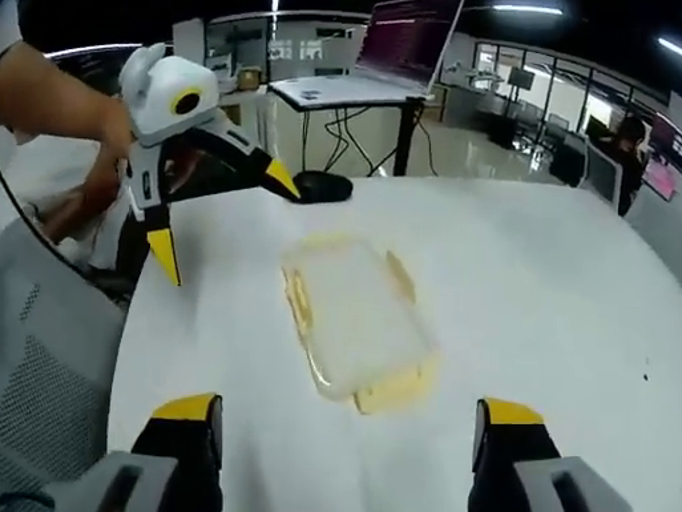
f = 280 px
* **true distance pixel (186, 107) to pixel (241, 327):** 7.8 inches
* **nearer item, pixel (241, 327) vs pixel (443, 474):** pixel (443, 474)
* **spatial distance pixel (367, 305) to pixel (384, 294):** 0.9 inches
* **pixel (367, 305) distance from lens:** 10.4 inches
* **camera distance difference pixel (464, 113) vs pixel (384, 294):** 129.5 inches
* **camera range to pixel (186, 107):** 7.0 inches
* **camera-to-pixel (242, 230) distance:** 13.6 inches
